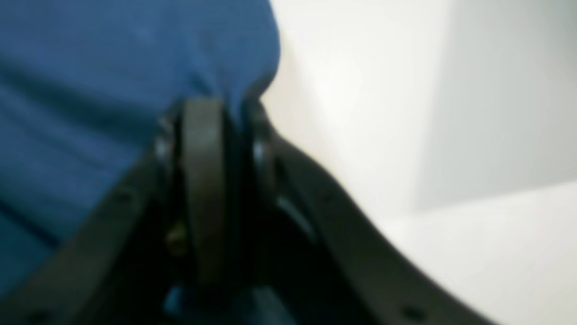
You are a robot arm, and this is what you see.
Query: Please identify which of pixel [74, 288] and pixel [340, 13] is nearest the camera.
Result: Pixel [74, 288]
Query: Depth of pixel [347, 183] from the viewer? Answer in centimetres. Round it. Write numbers in words.
Result: Nineteen centimetres
Query: How far back from the lens is pixel [498, 195]? Answer in centimetres. Round it. Write numbers in words.
Result: Twenty-two centimetres
Query: Please report the distance between the lens and pixel [80, 285]. Answer in centimetres. Round it. Write numbers in words.
Result: Six centimetres
Query: What depth does the camera see pixel [539, 200] at? Answer in centimetres. Round it. Write numbers in words.
Result: Twenty-three centimetres
Query: Let me know the depth of pixel [497, 64]. Answer in centimetres. Round it. Write numbers in words.
Result: Twenty-four centimetres
